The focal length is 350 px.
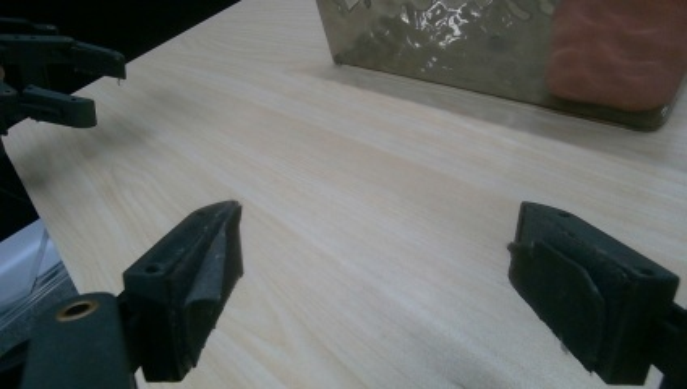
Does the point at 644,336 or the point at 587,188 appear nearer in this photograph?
the point at 644,336

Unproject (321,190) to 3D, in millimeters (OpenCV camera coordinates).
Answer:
(-13, -2, 224)

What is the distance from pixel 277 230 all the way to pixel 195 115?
19.3 centimetres

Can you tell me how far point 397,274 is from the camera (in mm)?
169

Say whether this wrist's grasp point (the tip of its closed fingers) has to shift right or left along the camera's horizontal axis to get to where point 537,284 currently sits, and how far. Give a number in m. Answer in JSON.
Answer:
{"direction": "right", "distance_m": 0.039}

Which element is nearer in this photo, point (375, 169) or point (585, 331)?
point (585, 331)

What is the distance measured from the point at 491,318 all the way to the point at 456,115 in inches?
5.64

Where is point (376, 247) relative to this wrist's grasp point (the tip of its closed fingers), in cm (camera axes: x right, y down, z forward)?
(0.9, 2.1, 7.1)

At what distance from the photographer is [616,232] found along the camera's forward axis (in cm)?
15.8

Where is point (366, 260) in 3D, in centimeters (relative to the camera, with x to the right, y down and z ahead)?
(1.2, 3.4, 18.0)

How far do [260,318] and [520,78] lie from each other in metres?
0.207

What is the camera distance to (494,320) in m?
0.144

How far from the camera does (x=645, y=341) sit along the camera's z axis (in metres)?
0.065

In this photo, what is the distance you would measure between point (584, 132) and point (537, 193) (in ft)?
0.189

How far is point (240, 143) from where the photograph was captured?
286 mm

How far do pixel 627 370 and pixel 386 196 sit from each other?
0.145m

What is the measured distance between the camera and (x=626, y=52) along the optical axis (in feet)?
0.569

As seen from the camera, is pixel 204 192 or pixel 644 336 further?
pixel 204 192

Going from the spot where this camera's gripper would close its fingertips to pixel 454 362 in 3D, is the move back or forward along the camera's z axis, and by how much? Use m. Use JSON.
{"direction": "forward", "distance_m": 0.025}

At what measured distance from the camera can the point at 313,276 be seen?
181 millimetres

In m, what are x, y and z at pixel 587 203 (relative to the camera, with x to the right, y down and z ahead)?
(0.120, 0.004, 0.171)

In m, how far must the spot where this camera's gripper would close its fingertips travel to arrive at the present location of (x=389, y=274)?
0.068

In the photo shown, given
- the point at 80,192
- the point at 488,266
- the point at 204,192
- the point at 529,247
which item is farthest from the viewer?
the point at 80,192

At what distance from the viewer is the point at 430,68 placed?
264 mm

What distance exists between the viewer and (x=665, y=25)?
157 mm

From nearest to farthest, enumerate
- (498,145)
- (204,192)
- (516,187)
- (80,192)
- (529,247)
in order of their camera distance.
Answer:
(529,247)
(516,187)
(498,145)
(204,192)
(80,192)

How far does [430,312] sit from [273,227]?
0.104m
